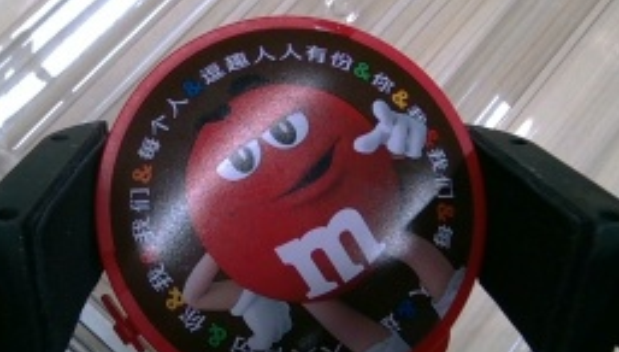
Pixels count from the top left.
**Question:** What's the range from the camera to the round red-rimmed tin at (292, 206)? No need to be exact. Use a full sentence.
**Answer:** The estimated depth of the round red-rimmed tin at (292, 206) from the camera is 8 cm.

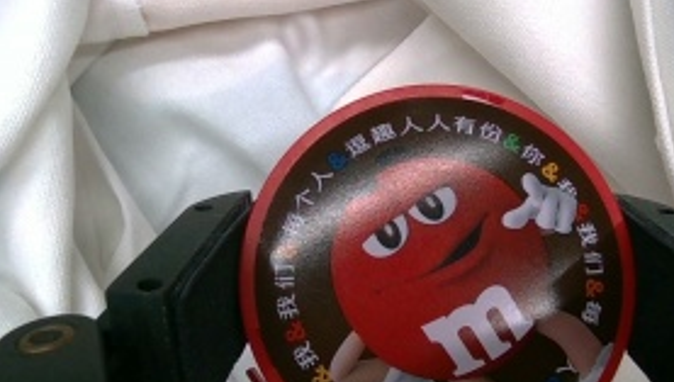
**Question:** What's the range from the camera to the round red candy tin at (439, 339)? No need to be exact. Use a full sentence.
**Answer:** The estimated depth of the round red candy tin at (439, 339) from the camera is 8 cm.

